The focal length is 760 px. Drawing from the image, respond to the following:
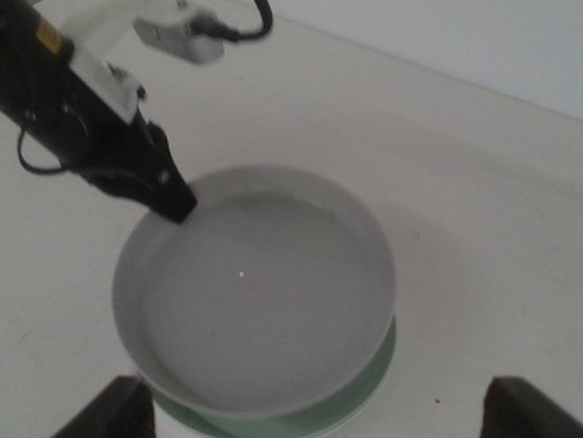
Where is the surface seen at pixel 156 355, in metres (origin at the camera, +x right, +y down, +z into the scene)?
(-0.085, 0.086, 0.476)

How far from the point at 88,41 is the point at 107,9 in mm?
36

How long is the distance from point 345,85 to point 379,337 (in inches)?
13.81

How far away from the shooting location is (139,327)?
0.487 m

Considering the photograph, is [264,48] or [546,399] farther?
[264,48]

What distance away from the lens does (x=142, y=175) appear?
0.462 metres

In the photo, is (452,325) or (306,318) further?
(452,325)

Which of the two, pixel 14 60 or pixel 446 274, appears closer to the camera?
pixel 14 60

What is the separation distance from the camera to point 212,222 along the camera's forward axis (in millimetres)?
534

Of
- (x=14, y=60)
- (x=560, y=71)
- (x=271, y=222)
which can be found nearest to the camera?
(x=14, y=60)

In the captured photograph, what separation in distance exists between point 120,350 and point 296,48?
39.9 centimetres

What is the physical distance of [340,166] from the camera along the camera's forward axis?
669 mm

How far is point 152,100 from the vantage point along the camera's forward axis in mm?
749

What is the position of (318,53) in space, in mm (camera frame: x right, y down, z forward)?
(28, -171, 794)

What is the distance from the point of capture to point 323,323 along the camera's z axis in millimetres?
489

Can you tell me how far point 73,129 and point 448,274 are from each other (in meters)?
0.301

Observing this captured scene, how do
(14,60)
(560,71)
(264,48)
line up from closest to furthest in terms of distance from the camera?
1. (14,60)
2. (560,71)
3. (264,48)

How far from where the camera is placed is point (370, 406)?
1.647ft

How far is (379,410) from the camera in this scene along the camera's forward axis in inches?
19.69

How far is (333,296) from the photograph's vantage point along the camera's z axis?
50.0cm

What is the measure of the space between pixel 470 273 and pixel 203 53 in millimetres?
259

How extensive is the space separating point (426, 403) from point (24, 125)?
0.303 metres

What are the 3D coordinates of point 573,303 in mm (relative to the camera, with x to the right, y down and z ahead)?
(202, 61, 555)
